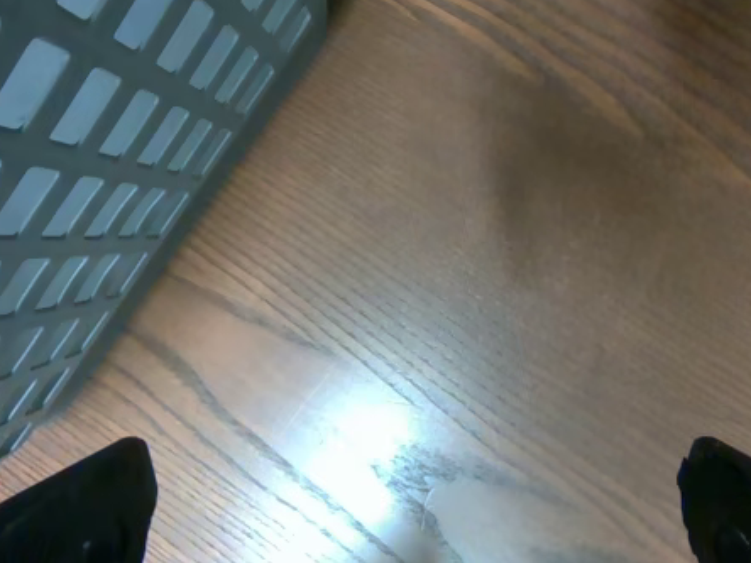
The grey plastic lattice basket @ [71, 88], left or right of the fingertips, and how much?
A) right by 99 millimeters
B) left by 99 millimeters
B) left by 99 millimeters
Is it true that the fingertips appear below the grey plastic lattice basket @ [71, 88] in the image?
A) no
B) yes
B) yes
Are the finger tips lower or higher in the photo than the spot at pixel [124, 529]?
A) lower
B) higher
B) higher
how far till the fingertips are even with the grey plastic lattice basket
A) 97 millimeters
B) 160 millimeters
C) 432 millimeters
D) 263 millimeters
A) 97 millimeters
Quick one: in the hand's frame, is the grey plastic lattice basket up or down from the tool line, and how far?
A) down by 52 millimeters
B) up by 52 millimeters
B) up by 52 millimeters
